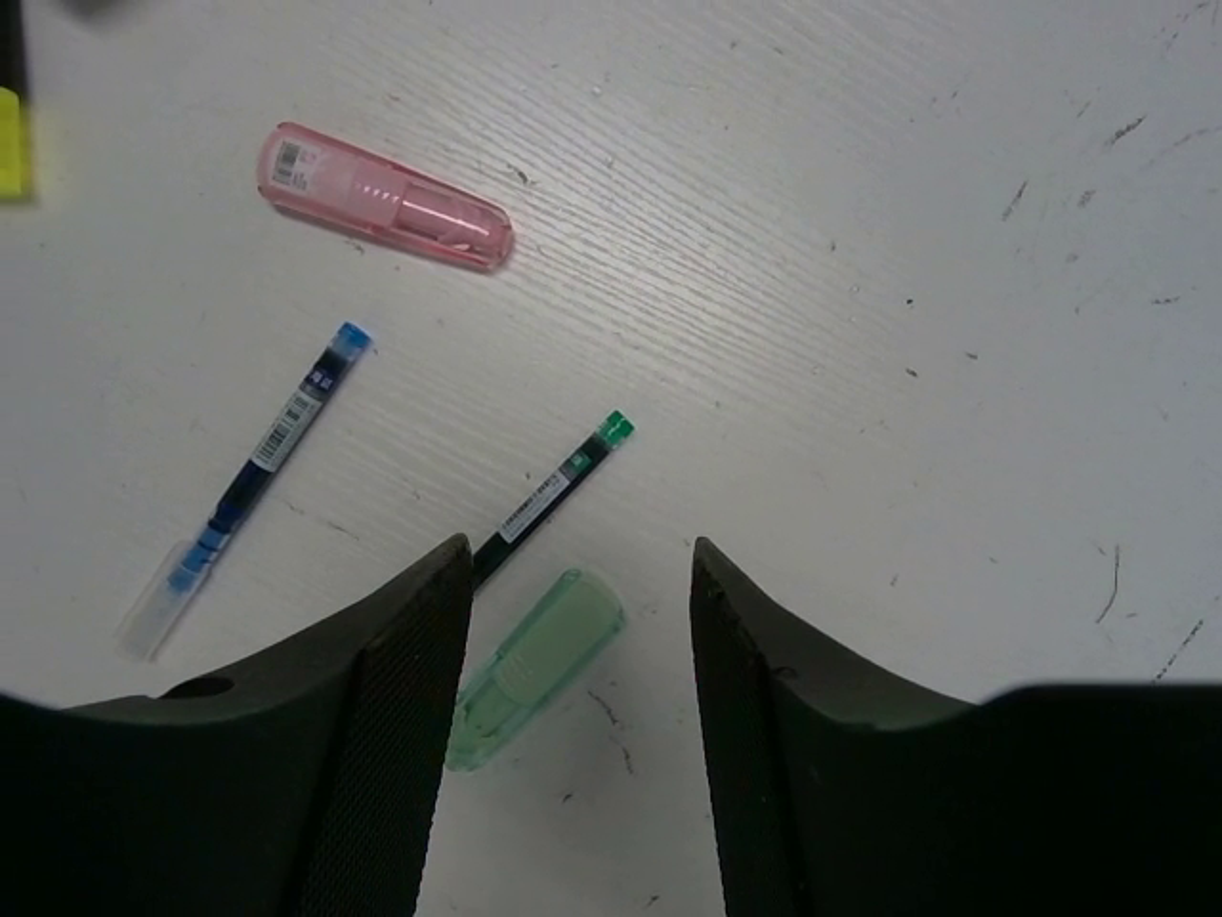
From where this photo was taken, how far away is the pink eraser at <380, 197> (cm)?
Close to 24 centimeters.

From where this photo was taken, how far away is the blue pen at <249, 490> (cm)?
Close to 26 centimeters.

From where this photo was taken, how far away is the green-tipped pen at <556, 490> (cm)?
Close to 26 centimeters.

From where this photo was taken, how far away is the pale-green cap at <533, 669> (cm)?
Close to 26 centimeters.

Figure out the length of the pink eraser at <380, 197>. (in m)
Looks like 0.09 meters.

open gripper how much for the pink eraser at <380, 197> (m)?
Around 0.03 meters across.

